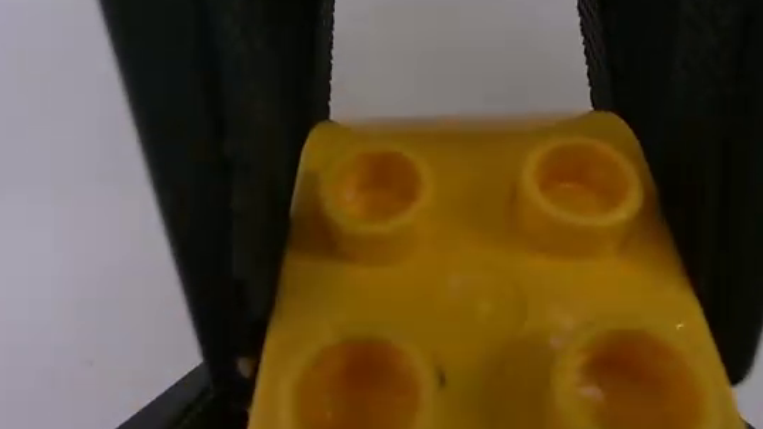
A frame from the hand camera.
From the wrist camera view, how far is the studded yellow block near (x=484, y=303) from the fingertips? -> approx. 0.045 m
